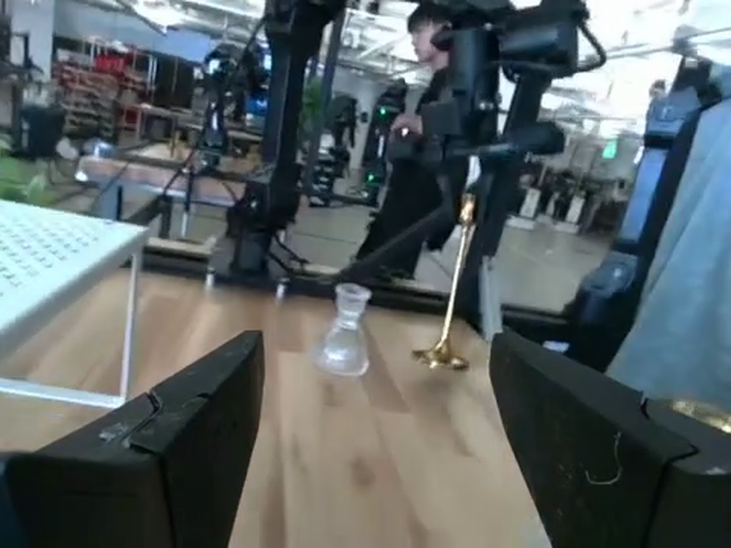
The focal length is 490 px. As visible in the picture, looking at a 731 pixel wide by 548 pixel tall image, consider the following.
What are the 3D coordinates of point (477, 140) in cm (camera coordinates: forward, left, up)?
(52.5, -11.6, 13.9)

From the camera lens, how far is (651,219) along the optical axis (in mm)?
936

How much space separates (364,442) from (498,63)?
0.41m

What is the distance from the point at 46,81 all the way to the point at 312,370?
12.779 feet

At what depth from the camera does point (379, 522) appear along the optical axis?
1.149 ft

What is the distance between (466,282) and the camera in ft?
2.79

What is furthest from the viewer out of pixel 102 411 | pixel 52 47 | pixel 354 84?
pixel 52 47

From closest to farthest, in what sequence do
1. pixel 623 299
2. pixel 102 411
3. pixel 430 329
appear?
1. pixel 102 411
2. pixel 430 329
3. pixel 623 299

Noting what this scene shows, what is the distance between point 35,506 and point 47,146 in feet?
13.94

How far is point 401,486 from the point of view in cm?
39.4

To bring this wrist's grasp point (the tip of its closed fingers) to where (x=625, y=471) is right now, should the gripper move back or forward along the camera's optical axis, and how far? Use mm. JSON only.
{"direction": "back", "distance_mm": 42}

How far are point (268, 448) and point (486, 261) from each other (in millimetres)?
539

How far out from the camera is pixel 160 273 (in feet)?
2.46

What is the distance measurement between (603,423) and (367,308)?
73.3 centimetres

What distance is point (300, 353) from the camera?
1.923ft

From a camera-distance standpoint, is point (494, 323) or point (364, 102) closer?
point (494, 323)

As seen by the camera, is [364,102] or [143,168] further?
[364,102]

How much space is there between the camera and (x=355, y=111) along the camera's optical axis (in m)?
2.93

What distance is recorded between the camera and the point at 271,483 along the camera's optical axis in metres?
0.36

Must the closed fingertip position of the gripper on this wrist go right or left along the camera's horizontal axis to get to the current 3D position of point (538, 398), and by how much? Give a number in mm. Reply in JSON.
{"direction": "right", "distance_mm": 27}

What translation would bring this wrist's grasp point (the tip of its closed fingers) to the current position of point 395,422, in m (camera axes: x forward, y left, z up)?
(0.373, -0.025, -0.124)

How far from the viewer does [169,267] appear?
75.7cm

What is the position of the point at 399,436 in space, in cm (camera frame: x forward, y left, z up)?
(46.3, -3.1, -15.2)

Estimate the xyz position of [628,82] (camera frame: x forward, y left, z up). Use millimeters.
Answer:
(3073, -1578, 1152)

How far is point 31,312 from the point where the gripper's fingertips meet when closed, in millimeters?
187

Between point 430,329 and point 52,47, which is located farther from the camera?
point 52,47

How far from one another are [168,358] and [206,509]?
0.48 m
